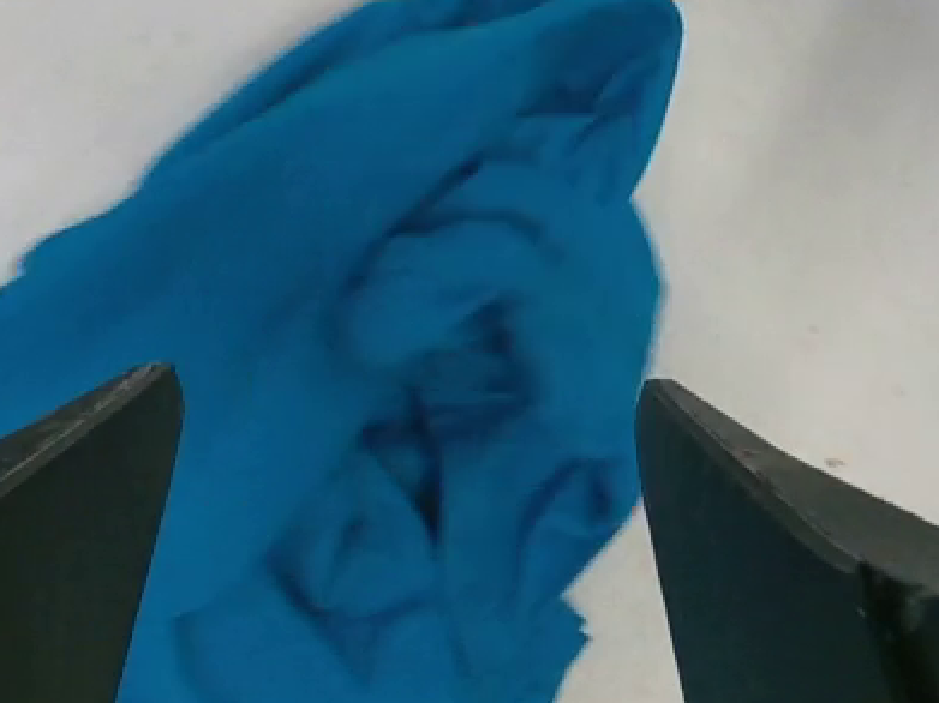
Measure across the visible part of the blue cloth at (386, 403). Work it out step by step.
True size ≈ 25.3 cm
Edges: (185, 135), (574, 654)
Size in the image = √((574 − 185)² + (654 − 135)²) = 649 px
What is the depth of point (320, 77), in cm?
33.5
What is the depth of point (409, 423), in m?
0.350
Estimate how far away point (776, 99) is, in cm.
39.9
